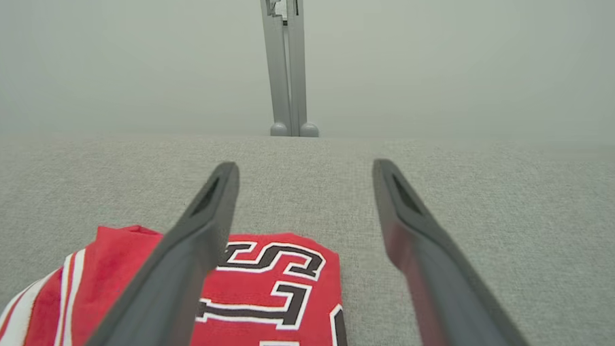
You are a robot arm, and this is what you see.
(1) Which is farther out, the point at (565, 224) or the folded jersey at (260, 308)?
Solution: the point at (565, 224)
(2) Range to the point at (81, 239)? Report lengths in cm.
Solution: 28.2 centimeters
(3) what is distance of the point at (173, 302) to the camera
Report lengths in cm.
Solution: 6.6 centimeters
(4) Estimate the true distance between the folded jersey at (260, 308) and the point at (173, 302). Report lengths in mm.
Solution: 135 millimeters
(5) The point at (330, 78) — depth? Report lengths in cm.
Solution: 67.0 centimeters
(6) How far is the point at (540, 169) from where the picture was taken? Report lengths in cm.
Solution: 35.7 centimeters
